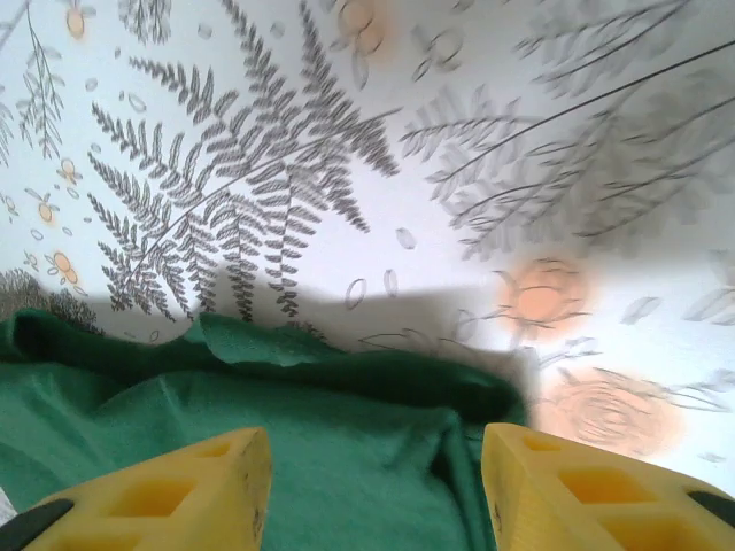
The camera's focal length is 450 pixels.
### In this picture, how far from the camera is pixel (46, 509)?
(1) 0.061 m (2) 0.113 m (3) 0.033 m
1

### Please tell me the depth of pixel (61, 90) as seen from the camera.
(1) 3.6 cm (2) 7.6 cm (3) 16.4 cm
3

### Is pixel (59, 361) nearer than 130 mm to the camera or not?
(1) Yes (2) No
2

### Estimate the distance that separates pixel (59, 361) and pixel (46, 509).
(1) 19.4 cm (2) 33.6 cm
1

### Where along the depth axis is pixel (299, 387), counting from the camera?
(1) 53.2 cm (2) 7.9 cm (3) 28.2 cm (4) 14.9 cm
4

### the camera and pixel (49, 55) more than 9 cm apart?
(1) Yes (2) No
1

